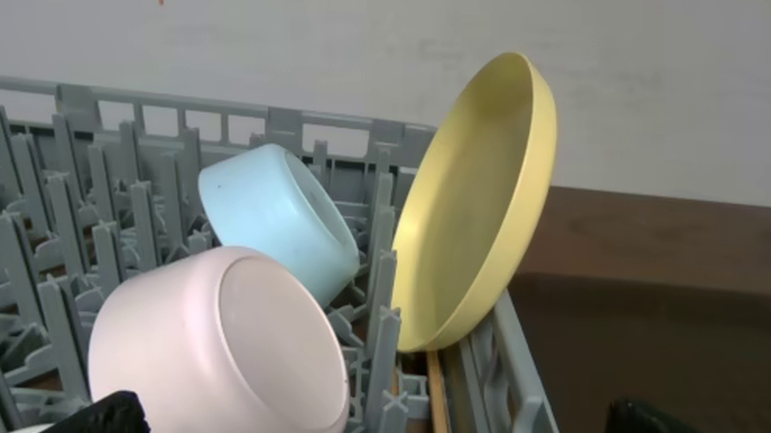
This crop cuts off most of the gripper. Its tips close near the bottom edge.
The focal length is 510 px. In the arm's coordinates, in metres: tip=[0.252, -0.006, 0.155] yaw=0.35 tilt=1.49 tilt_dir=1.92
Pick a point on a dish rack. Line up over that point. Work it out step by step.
Dish rack: at (10, 228)
Spot straight below the gripper: below the image
Offset right in the image ≈ -0.191 m
Offset up in the image ≈ 0.176 m
Image right, in the arm's axes = (cos(yaw), sin(yaw)) = (cos(0.35), sin(0.35)) = (0.939, 0.343)
Image up, in the arm's axes = (-sin(yaw), cos(yaw)) = (-0.343, 0.939)
Move = offset right · image right + offset up · image up = -0.191 · (0.939, 0.343) + 0.176 · (-0.343, 0.939) = (-0.240, 0.100) m
Target = tip + move = (0.252, -0.006) + (-0.240, 0.100) = (0.012, 0.094) m
Length of the move = √((-0.240)² + 0.100²) = 0.260 m
Already lined up (within 0.02 m)? 0.260 ≥ 0.02, so no
